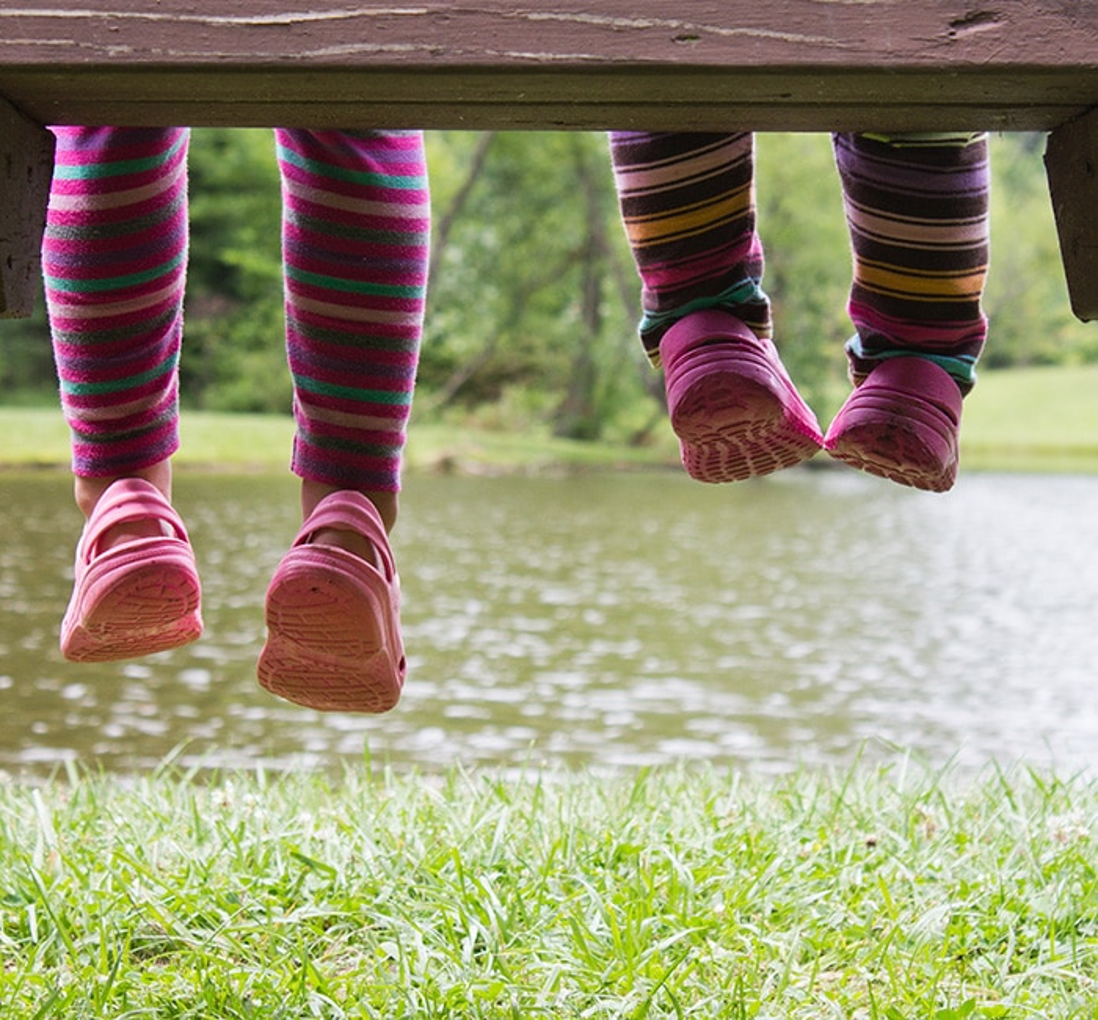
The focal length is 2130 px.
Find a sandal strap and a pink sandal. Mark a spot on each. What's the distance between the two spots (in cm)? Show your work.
Sandal strap: at (130, 510), depth ≈ 125.4 cm
Pink sandal: at (334, 617), depth ≈ 120.1 cm
Offset in the image plane ≈ 13.9 cm
Depth offset = 125.4 - 120.1 = 5.3 cm
Total distance = √(offset in the image plane² + depth offset²) = √(13.9² + 5.3²) = 14.9 cm
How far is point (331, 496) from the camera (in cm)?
125.5
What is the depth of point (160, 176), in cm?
126.1
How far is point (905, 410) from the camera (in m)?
1.218
